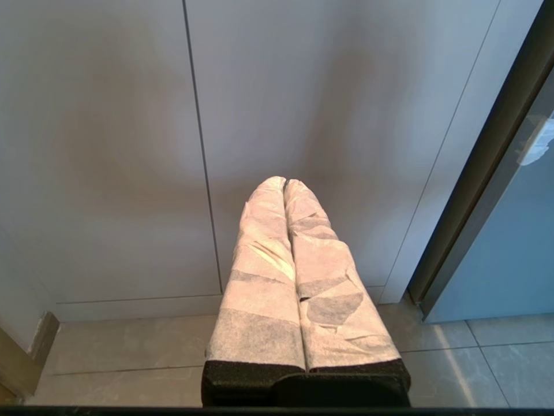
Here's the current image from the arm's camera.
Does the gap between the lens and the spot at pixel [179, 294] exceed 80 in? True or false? false
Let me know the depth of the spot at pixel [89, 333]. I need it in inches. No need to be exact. I'd say 42 in.
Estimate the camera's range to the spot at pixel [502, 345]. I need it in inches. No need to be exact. Depth: 44 in.
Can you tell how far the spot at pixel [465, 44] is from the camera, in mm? About 638 mm from the camera.
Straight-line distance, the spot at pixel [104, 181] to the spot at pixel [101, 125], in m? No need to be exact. I'd say 0.13 m.
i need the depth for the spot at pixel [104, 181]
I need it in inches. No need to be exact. 29 in or so.
